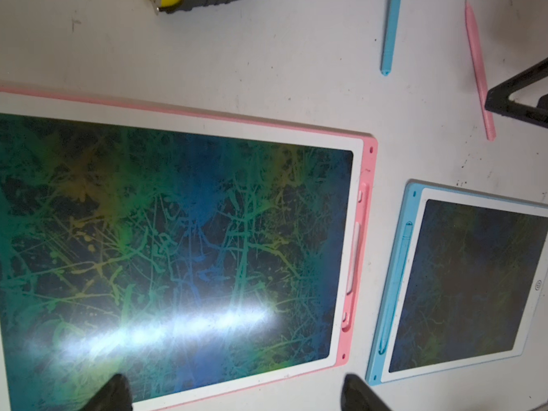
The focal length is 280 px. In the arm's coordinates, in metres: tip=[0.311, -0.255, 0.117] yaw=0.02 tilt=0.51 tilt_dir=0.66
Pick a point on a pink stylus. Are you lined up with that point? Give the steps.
Pink stylus: at (474, 38)
Going straight down, the gripper lands at: (175, 288)
Offset right in the picture: about 0.270 m
Offset up in the picture: about 0.182 m
Picture right, in the arm's axes = (cos(yaw), sin(yaw)) = (cos(0.02), sin(0.02)) = (1.000, 0.020)
Picture up, in the arm's axes = (-sin(yaw), cos(yaw)) = (-0.020, 1.000)
Move = offset right * picture right + offset up * picture up = 0.270 * (1.000, 0.020) + 0.182 * (-0.020, 1.000) = (0.266, 0.187) m
Goal = tip + move = (0.311, -0.255) + (0.266, 0.187) = (0.577, -0.068) m
Length of the move = sqrt(0.266^2 + 0.187^2) = 0.325 m
Lined up (within 0.02 m)? 0.325 >= 0.02, so no
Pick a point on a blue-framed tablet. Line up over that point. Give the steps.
Blue-framed tablet: at (474, 243)
Going straight down, the gripper lands at: (175, 288)
Offset right in the picture: about 0.315 m
Offset up in the picture: about 0.003 m
Picture right, in the arm's axes = (cos(yaw), sin(yaw)) = (cos(0.02), sin(0.02)) = (1.000, 0.020)
Picture up, in the arm's axes = (-sin(yaw), cos(yaw)) = (-0.020, 1.000)
Move = offset right * picture right + offset up * picture up = 0.315 * (1.000, 0.020) + 0.003 * (-0.020, 1.000) = (0.315, 0.009) m
Goal = tip + move = (0.311, -0.255) + (0.315, 0.009) = (0.626, -0.246) m
Length of the move = sqrt(0.315^2 + 0.009^2) = 0.315 m
Lined up before the move (within 0.02 m)? 0.315 >= 0.02, so no
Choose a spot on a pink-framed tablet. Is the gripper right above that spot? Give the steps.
Pink-framed tablet: at (143, 242)
Going straight down, the gripper lands at: (175, 288)
Offset right in the picture: about -0.018 m
Offset up in the picture: about 0.031 m
Picture right, in the arm's axes = (cos(yaw), sin(yaw)) = (cos(0.02), sin(0.02)) = (1.000, 0.020)
Picture up, in the arm's axes = (-sin(yaw), cos(yaw)) = (-0.020, 1.000)
Move = offset right * picture right + offset up * picture up = -0.018 * (1.000, 0.020) + 0.031 * (-0.020, 1.000) = (-0.019, 0.031) m
Goal = tip + move = (0.311, -0.255) + (-0.019, 0.031) = (0.292, -0.224) m
Length of the move = sqrt((-0.019)^2 + 0.031^2) = 0.036 m
Lined up (within 0.02 m)? 0.036 >= 0.02, so no
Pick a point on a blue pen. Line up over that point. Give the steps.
Blue pen: at (389, 37)
Going straight down, the gripper lands at: (175, 288)
Offset right in the picture: about 0.167 m
Offset up in the picture: about 0.167 m
Picture right, in the arm's axes = (cos(yaw), sin(yaw)) = (cos(0.02), sin(0.02)) = (1.000, 0.020)
Picture up, in the arm's axes = (-sin(yaw), cos(yaw)) = (-0.020, 1.000)
Move = offset right * picture right + offset up * picture up = 0.167 * (1.000, 0.020) + 0.167 * (-0.020, 1.000) = (0.164, 0.170) m
Goal = tip + move = (0.311, -0.255) + (0.164, 0.170) = (0.475, -0.085) m
Length of the move = sqrt(0.164^2 + 0.170^2) = 0.236 m
Lined up before the move (within 0.02 m)? 0.236 >= 0.02, so no
